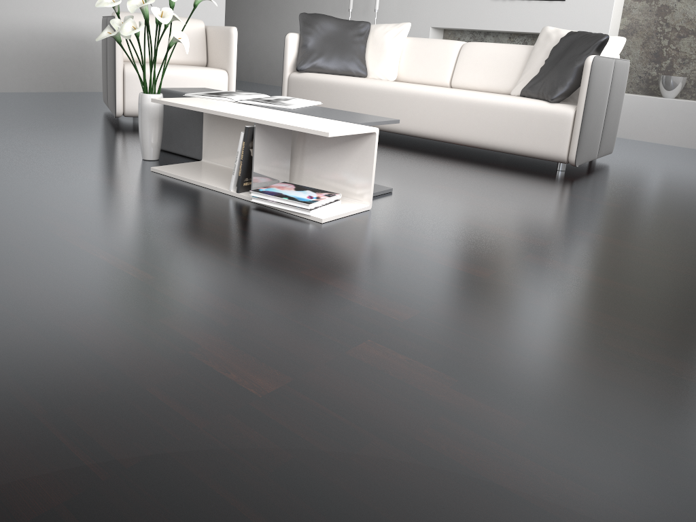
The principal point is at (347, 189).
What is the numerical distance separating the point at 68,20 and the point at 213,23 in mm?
1552

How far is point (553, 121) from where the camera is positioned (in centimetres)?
335

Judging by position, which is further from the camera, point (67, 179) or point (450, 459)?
point (67, 179)

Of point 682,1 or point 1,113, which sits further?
point 682,1

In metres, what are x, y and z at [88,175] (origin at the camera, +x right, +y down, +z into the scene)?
(-1.06, -0.06, 2.44)

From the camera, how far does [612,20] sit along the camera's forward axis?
209 inches

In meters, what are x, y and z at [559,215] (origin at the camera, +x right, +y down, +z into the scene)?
(0.86, 0.11, 2.43)

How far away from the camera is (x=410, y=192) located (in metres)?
2.62

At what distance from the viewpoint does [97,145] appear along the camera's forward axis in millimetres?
3050

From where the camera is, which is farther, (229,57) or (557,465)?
(229,57)

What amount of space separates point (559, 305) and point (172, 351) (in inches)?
37.6

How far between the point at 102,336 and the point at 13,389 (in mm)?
208

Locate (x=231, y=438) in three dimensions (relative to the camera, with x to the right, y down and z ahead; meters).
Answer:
(-0.18, 0.38, 0.92)

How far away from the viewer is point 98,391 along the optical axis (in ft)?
3.31

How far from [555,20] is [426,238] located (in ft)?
14.3

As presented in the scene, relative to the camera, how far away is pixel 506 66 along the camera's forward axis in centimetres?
408

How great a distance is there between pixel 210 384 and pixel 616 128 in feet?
11.7

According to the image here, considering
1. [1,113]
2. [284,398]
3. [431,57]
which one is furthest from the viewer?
[431,57]

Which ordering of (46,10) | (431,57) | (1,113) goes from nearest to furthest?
1. (1,113)
2. (431,57)
3. (46,10)

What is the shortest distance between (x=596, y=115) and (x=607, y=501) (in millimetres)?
2922

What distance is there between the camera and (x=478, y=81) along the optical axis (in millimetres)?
4177

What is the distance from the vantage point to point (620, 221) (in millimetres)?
2430

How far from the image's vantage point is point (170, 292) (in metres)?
1.41
